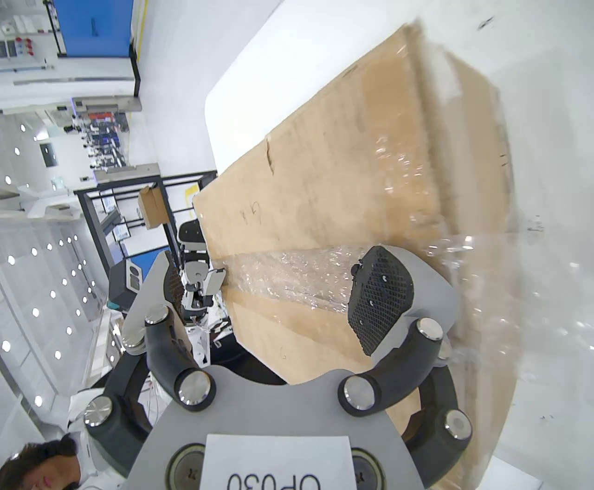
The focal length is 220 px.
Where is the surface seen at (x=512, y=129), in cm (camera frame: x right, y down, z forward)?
(17.7, -8.4, 15.2)

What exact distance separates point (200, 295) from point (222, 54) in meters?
1.844

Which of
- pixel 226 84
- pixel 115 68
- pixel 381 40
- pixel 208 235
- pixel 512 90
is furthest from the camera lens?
pixel 115 68

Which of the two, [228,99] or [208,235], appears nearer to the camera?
[208,235]

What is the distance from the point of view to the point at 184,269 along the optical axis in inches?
13.83

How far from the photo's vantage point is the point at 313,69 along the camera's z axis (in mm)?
275

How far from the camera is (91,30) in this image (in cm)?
271.0

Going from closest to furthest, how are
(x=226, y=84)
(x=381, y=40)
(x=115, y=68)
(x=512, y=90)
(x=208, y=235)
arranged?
1. (x=512, y=90)
2. (x=381, y=40)
3. (x=208, y=235)
4. (x=226, y=84)
5. (x=115, y=68)

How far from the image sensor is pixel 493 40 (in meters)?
0.141

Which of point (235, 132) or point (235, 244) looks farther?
point (235, 132)

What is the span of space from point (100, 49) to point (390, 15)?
4880 millimetres

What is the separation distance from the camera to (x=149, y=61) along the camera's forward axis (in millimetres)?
2833

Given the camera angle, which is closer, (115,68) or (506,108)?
(506,108)

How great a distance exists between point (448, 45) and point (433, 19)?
0.089 ft

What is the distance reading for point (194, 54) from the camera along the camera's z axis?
1.815 meters

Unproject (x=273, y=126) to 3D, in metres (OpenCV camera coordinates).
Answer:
(-0.021, -0.192, 0.377)

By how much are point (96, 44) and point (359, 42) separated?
477.4 centimetres

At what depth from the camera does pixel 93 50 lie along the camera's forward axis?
306.5cm

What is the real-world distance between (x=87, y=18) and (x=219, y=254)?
172.43 inches

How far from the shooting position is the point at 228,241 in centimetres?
26.1

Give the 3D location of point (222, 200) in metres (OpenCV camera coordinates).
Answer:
(-0.067, -0.040, 0.238)

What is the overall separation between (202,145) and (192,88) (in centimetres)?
51.7

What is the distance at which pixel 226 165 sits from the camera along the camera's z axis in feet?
1.831
